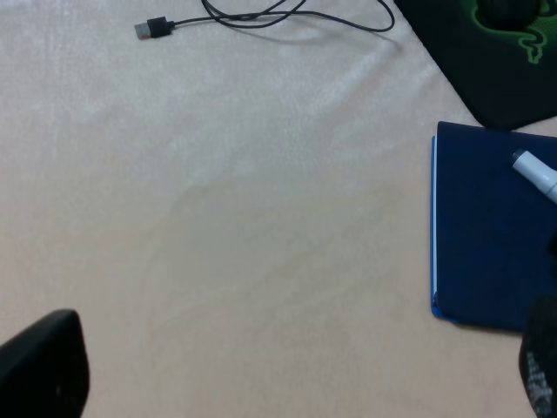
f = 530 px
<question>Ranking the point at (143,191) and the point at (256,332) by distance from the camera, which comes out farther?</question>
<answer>the point at (143,191)</answer>
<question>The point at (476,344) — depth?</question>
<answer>0.349 m</answer>
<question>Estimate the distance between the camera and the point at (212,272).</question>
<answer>0.372 m</answer>
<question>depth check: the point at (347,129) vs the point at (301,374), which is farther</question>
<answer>the point at (347,129)</answer>
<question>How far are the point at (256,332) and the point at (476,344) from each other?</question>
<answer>0.144 m</answer>
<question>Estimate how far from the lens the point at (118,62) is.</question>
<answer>0.473 m</answer>
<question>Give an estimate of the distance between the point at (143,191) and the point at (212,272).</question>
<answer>0.088 m</answer>
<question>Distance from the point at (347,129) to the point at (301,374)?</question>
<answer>0.203 m</answer>
